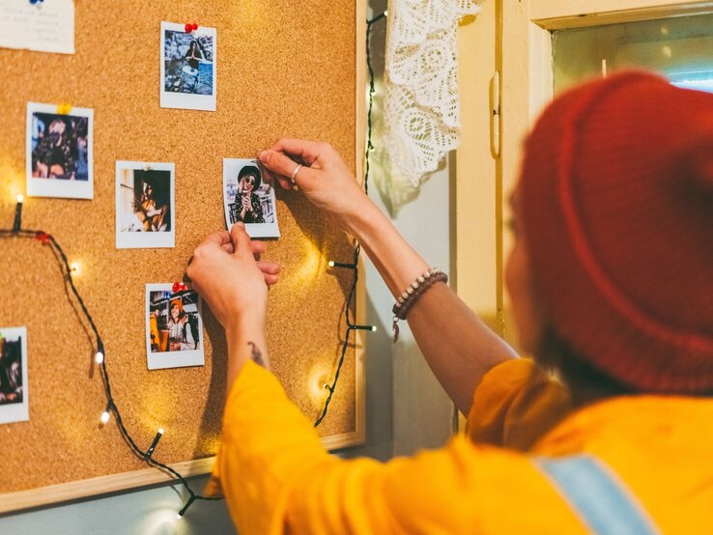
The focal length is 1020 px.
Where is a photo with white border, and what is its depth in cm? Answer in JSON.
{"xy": [59, 152], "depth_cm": 87.3}
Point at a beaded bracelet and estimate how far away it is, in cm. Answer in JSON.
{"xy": [414, 295], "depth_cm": 96.4}
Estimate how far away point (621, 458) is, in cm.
66.9
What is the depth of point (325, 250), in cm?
102.1
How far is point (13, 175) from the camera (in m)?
0.85
